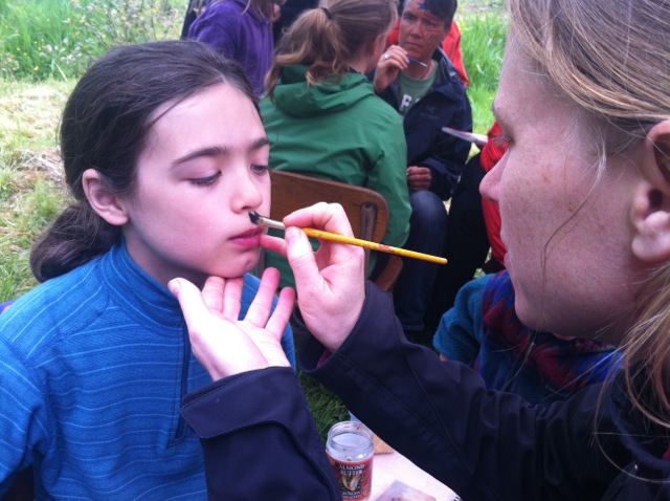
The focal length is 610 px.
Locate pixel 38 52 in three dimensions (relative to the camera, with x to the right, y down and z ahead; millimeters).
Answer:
(-2835, -1885, 5863)

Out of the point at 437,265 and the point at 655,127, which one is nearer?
the point at 655,127

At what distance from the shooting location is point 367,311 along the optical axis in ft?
3.81

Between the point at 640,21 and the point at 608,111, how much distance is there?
0.43 feet

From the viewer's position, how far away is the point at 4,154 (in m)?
4.45

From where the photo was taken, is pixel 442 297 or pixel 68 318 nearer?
pixel 68 318

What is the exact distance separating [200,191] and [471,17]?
7.57 m

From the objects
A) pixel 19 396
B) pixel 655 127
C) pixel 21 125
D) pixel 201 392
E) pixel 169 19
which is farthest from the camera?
pixel 169 19

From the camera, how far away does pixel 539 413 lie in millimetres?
1276

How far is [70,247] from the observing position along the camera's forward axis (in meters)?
1.45

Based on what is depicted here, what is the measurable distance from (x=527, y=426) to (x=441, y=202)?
2118mm

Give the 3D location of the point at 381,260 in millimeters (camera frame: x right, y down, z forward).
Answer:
(217, 46, 2855)

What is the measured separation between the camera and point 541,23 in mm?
942

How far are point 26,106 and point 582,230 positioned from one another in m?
5.29

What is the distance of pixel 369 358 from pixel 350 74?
5.70 ft

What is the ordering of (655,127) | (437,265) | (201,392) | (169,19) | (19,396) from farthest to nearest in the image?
(169,19) → (437,265) → (19,396) → (201,392) → (655,127)

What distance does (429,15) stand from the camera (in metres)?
3.48

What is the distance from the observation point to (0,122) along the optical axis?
4844 millimetres

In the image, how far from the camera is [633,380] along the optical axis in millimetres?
1013

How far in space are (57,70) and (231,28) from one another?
3.20 meters

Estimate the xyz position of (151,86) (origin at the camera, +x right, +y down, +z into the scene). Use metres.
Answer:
(-0.39, -0.35, 1.31)

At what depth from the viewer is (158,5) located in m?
6.26
